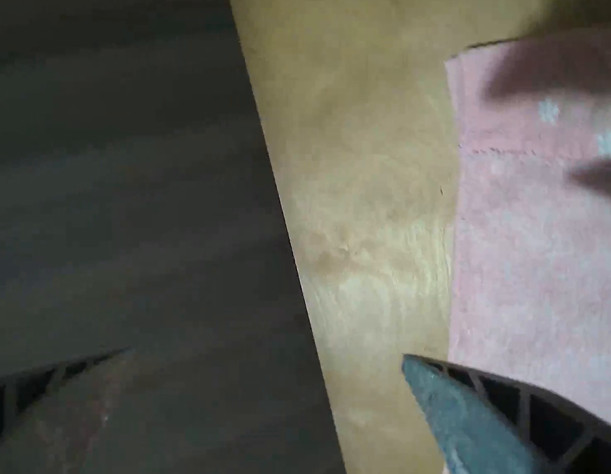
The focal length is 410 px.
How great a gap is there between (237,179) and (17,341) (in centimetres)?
60.1

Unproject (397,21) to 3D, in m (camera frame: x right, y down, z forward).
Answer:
(0.060, -0.138, 0.256)

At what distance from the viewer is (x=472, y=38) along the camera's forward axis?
0.715 feet

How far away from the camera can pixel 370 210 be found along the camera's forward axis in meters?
0.333

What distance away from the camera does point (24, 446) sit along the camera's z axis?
0.061 meters

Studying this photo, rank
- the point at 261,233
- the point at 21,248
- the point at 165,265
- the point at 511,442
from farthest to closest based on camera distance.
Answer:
the point at 261,233, the point at 165,265, the point at 21,248, the point at 511,442

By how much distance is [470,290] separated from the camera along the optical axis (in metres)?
0.253

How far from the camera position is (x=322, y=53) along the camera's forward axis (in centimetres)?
32.7

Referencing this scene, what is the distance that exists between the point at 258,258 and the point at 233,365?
273 millimetres

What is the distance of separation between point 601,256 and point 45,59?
0.956 metres

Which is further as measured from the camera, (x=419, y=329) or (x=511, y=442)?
(x=419, y=329)

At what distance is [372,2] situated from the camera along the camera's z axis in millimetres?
267

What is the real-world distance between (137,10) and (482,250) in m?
0.915

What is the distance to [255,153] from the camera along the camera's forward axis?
0.985 metres

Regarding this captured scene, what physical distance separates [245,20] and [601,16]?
343 millimetres

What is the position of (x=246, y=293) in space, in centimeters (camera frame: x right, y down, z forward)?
(-14.4, 14.0, 99.3)

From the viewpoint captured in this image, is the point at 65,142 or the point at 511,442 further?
the point at 65,142

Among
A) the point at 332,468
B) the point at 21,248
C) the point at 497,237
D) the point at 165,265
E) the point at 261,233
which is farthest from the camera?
the point at 332,468

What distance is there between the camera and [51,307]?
0.769 meters

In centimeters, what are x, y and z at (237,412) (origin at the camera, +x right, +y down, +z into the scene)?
(-16.8, 44.6, 99.4)

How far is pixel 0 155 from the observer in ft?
2.338

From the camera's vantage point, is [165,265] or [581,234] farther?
[165,265]

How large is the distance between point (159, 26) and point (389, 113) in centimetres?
79.1
